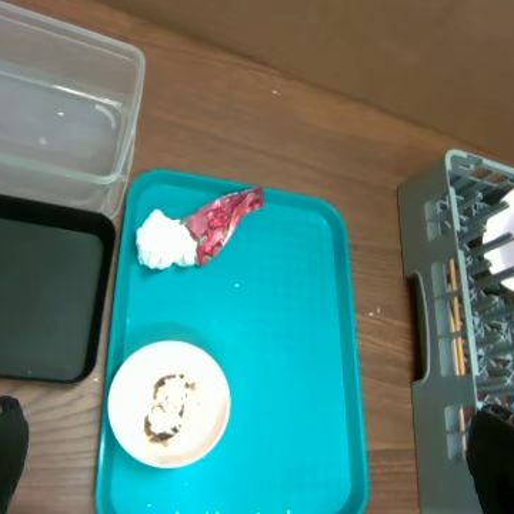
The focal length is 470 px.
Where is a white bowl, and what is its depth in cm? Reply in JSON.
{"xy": [170, 357], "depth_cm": 48.4}
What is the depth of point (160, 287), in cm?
54.4
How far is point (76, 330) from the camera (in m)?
0.493
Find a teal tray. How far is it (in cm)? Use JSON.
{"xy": [259, 306], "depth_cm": 58.0}
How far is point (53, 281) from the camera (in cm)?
50.4
